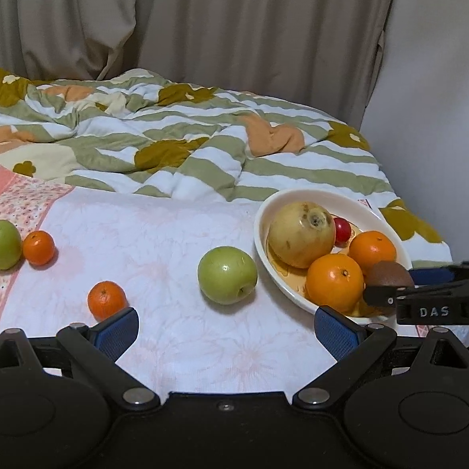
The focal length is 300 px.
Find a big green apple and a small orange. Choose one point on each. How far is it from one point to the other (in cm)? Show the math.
Big green apple: pixel (227, 274), depth ~ 25.7 cm
Small orange: pixel (106, 300), depth ~ 23.7 cm
Gap across the image ~ 10.5 cm
Depth gap = 25.7 - 23.7 = 2.0 cm
Straight-line distance = sqrt(gap across the image**2 + depth gap**2) = sqrt(10.5**2 + 2.0**2) = 10.7 cm
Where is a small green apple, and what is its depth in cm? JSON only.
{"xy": [0, 244], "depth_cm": 24.4}
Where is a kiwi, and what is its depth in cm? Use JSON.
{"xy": [388, 274], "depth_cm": 25.3}
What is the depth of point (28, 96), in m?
0.758
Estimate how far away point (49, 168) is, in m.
0.643
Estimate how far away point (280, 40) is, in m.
1.096
